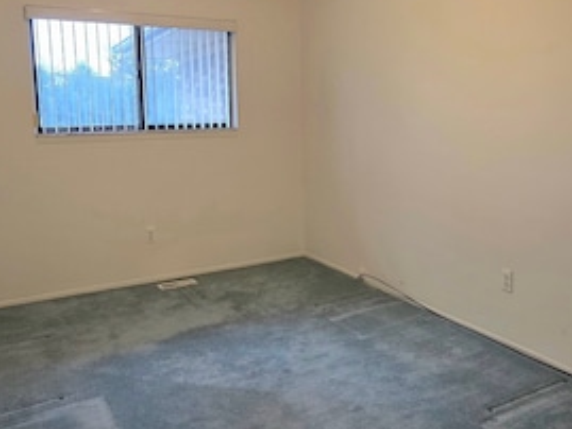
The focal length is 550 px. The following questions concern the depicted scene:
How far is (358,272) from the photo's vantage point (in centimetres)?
441

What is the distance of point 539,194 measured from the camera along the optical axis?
2821 millimetres

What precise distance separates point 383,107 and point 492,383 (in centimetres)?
198

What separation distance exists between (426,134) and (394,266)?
1.03 m

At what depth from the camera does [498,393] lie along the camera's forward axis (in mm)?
2631

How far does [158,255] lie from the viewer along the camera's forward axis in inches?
179

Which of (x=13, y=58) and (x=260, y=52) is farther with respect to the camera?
(x=260, y=52)

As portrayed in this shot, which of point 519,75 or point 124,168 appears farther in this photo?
point 124,168

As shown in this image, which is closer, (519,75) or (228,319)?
(519,75)

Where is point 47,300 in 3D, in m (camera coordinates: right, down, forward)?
(-1.70, 0.60, 4.15)

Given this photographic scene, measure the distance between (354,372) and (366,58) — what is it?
2.25 metres

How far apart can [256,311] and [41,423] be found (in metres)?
1.57

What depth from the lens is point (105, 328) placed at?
3607 mm

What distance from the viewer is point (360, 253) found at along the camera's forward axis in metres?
4.37

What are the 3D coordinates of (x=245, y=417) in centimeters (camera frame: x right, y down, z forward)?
(-17, 89, 254)

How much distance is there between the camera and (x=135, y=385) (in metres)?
2.86

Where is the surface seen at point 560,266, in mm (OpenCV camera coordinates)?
(1405, 256, 2762)

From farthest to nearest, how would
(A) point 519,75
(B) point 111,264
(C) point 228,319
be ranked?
(B) point 111,264 > (C) point 228,319 > (A) point 519,75

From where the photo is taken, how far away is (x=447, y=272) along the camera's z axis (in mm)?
3501

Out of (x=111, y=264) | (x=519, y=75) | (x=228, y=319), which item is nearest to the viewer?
(x=519, y=75)

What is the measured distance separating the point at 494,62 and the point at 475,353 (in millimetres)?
1617

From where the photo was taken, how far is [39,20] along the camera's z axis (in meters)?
3.85

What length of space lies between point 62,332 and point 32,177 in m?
1.17
